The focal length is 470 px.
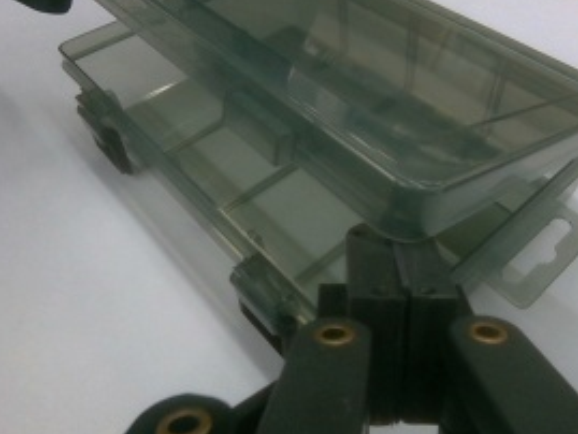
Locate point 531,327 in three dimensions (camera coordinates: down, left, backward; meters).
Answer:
(0.040, -0.087, -0.157)

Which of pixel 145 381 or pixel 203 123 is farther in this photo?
pixel 203 123

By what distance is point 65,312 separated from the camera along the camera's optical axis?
0.18m

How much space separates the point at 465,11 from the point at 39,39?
0.27 metres

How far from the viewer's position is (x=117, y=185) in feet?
0.73

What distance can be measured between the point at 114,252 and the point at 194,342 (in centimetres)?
5.6

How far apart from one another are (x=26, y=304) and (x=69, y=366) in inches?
1.37

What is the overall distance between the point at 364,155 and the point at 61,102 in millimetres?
231

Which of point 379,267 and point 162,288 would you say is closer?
point 379,267

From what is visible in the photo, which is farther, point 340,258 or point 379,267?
point 340,258

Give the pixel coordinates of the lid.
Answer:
(372,67)

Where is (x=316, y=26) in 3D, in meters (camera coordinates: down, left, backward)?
(-0.096, -0.015, -0.239)

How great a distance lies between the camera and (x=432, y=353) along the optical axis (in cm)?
7.5

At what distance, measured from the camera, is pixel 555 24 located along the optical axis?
0.27 meters

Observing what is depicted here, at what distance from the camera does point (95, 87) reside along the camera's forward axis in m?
0.20

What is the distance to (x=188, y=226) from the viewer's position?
203mm

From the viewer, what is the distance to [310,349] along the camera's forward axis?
0.07m

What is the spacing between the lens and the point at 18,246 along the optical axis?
0.677ft
